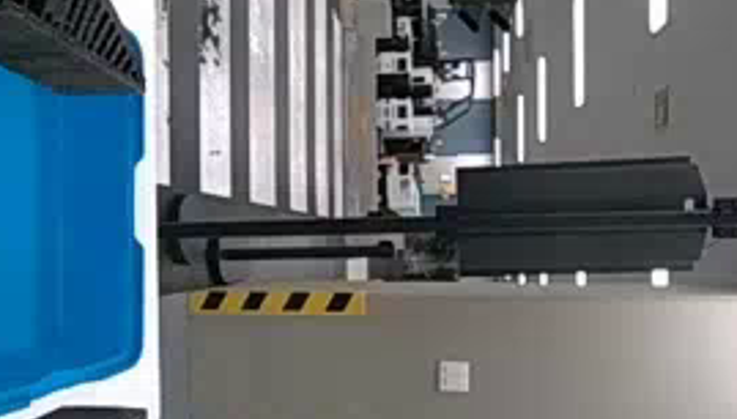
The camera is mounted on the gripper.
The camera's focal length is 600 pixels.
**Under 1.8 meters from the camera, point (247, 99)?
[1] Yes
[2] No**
[2] No

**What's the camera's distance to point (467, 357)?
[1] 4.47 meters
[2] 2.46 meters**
[2] 2.46 meters

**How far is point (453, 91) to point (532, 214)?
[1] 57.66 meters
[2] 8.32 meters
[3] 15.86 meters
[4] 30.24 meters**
[2] 8.32 meters

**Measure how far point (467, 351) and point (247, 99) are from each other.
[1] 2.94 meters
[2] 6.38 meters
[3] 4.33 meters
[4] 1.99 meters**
[4] 1.99 meters

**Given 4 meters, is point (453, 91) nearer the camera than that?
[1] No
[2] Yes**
[1] No

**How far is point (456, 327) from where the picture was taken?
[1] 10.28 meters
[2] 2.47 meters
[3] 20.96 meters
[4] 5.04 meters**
[2] 2.47 meters

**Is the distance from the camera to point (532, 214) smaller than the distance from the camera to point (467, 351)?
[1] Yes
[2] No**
[1] Yes

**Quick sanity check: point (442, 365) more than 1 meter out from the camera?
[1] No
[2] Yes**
[2] Yes

